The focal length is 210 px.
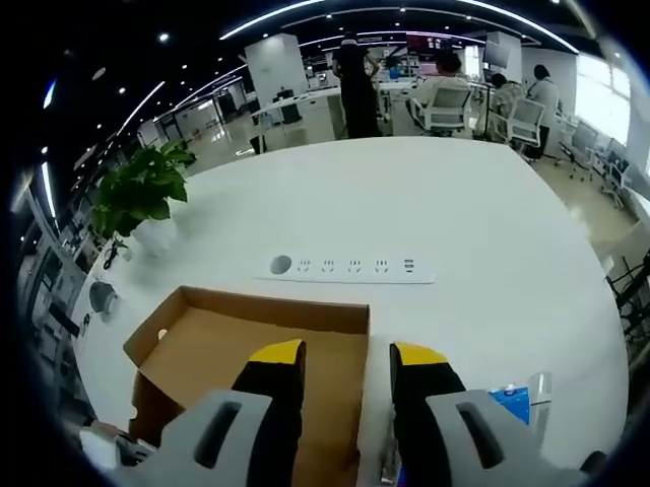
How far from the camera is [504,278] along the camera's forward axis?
26.3 cm

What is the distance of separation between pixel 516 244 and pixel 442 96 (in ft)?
6.070

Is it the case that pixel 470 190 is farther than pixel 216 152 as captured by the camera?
No

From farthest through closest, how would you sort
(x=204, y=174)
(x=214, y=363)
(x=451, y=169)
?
(x=204, y=174) > (x=451, y=169) > (x=214, y=363)

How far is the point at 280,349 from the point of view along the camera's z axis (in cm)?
9.1

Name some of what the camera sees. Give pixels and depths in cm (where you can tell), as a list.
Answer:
- potted plant (137,198)
- white power strip (345,268): 33.6 cm
- box (252,347): 22.2 cm

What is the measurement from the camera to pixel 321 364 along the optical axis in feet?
0.656

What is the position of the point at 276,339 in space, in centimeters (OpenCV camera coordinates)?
(-7.9, 11.1, 23.3)

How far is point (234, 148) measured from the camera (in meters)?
3.731

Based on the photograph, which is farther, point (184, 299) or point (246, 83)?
point (246, 83)

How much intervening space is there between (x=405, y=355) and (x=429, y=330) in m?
0.187

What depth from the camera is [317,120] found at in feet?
8.514

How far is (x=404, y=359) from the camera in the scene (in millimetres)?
82

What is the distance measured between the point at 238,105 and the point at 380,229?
248.65 inches

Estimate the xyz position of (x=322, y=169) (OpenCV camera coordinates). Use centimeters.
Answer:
(-5.6, -22.4, 58.8)

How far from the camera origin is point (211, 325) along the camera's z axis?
0.817ft

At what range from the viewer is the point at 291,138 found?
134.41 inches

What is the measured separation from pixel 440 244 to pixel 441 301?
110 mm
